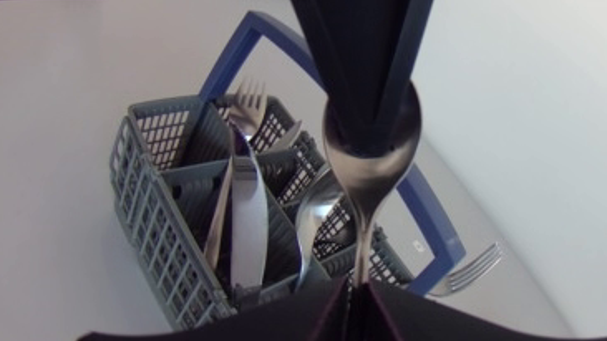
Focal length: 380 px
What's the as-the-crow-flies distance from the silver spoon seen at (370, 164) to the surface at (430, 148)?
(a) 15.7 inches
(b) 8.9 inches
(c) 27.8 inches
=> (c)
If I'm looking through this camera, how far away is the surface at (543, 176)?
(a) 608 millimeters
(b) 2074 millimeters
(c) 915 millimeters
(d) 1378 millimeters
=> (a)
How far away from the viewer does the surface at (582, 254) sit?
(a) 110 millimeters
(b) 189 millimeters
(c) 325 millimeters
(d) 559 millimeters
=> (d)
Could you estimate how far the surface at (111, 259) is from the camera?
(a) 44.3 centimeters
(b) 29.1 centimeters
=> (b)
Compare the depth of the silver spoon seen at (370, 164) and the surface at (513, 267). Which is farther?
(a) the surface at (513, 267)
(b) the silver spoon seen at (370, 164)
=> (a)
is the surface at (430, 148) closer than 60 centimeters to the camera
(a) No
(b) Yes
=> (a)
